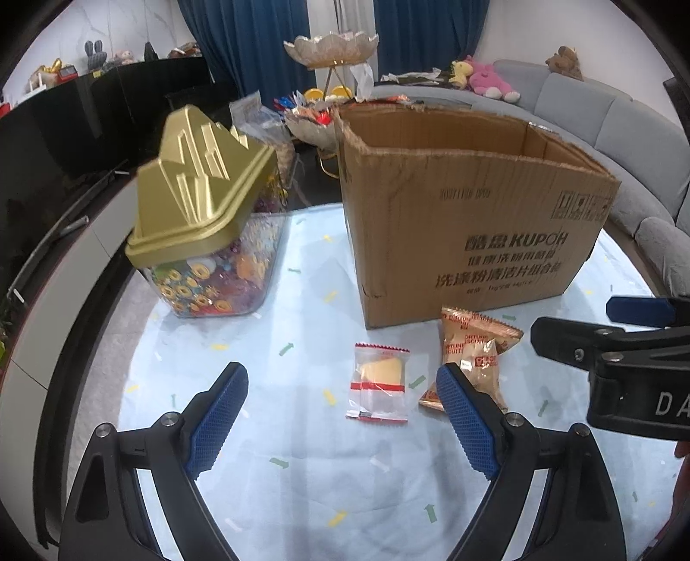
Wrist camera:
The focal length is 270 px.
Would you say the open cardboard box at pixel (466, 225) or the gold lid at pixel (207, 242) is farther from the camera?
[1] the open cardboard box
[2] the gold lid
[2] the gold lid
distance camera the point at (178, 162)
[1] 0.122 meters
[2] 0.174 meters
[2] 0.174 meters
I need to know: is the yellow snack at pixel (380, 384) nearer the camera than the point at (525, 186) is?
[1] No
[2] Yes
[1] No
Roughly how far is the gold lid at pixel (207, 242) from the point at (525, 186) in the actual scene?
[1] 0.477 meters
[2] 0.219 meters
[2] 0.219 meters
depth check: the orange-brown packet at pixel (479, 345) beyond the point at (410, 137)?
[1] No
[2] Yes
[1] No
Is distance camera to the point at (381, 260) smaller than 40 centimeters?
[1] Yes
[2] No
[1] Yes
